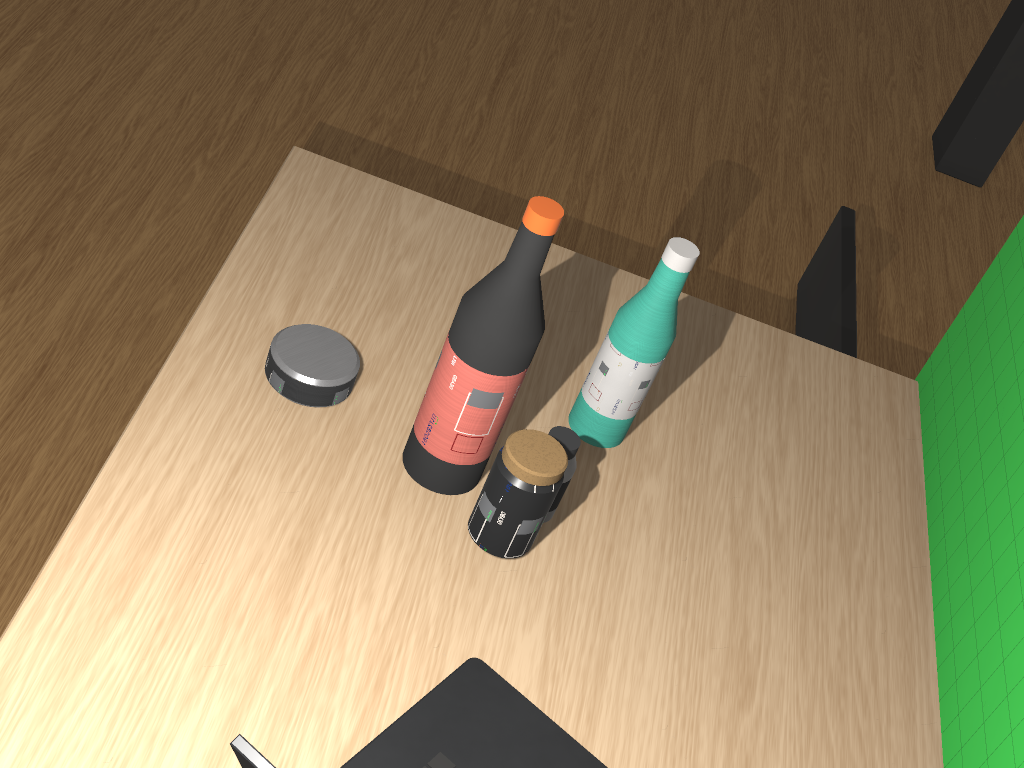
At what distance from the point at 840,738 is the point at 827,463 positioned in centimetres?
36.2

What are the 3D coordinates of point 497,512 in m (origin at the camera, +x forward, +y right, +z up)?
(1.290, -0.012, -0.111)

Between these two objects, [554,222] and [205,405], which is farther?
[205,405]

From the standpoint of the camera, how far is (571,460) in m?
1.336

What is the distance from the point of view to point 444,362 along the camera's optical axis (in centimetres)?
129.1

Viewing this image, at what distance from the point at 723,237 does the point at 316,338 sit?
1.954 metres

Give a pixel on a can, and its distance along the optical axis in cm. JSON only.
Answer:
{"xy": [312, 365], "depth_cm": 138.2}

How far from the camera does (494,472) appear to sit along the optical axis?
4.208 ft

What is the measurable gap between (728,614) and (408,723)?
35.4 cm

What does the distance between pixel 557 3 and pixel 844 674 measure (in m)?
2.764

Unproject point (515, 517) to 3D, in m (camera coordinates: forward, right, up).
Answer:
(1.286, 0.003, -0.114)

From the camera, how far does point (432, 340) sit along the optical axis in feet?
4.989

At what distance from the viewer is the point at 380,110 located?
317.7cm

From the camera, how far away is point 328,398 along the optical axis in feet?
4.547

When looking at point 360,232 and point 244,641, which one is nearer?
point 244,641

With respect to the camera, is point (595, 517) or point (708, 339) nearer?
point (595, 517)

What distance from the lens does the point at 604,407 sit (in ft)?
4.751

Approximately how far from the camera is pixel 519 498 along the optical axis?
1271 mm
